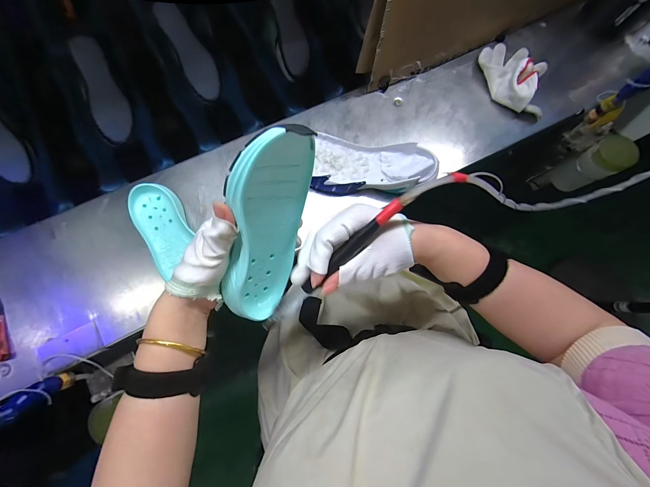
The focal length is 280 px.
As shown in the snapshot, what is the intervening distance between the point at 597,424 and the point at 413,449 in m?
0.107

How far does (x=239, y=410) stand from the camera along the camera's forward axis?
0.595 meters

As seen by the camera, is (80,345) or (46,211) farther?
(46,211)

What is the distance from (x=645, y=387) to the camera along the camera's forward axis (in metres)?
0.199

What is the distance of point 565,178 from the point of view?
2.070 feet

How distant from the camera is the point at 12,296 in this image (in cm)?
42.9

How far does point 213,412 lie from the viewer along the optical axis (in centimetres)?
57.0

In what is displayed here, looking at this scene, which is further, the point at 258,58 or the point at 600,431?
the point at 258,58

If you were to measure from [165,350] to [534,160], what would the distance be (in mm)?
805

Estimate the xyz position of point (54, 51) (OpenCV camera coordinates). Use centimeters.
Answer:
(-52.8, -37.4, 54.5)

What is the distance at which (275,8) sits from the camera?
1.813 ft

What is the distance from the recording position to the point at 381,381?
248 mm

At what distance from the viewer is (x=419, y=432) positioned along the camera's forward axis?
194 mm

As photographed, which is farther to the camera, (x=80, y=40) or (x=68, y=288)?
(x=80, y=40)

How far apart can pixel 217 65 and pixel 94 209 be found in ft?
1.153

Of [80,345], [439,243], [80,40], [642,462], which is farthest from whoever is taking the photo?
[80,40]

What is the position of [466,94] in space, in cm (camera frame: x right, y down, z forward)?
(27.1, -28.5, 53.5)

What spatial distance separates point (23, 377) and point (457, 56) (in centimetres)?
91.1

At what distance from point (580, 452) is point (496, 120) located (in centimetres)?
54.3

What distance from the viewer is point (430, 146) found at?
521 millimetres

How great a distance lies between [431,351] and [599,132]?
638mm

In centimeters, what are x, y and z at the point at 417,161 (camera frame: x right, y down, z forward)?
(15.3, -13.6, 46.4)

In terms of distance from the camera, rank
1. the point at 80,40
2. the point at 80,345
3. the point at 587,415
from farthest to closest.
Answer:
the point at 80,40
the point at 80,345
the point at 587,415
